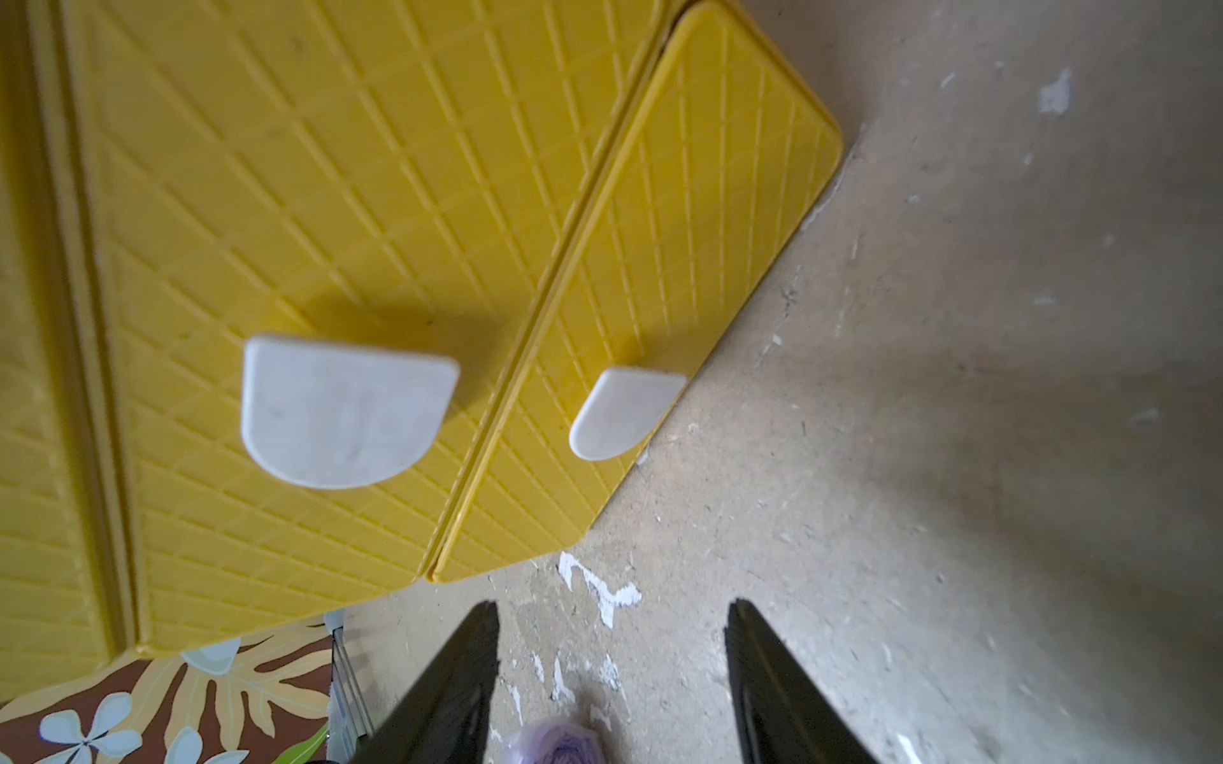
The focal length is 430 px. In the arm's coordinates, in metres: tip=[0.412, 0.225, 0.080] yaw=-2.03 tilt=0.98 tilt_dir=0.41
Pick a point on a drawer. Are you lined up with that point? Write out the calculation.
Drawer: at (341, 163)
Spot straight below the gripper: (769, 562)
Error right in the picture: about 0.002 m
Error up in the picture: about 0.077 m
Picture right, in the arm's axes = (cos(yaw), sin(yaw)) = (cos(-2.03), sin(-2.03)) = (-0.443, -0.896)
Picture up, in the arm's axes = (-sin(yaw), cos(yaw)) = (0.896, -0.443)
Move = error right * picture right + error up * picture up = 0.002 * (-0.443, -0.896) + 0.077 * (0.896, -0.443) = (0.068, -0.036) m
Target = tip + move = (0.412, 0.225) + (0.068, -0.036) = (0.480, 0.189) m
Length of the move = sqrt(0.068^2 + (-0.036)^2) = 0.077 m
Lined up (within 0.02 m)? 0.077 >= 0.02, so no
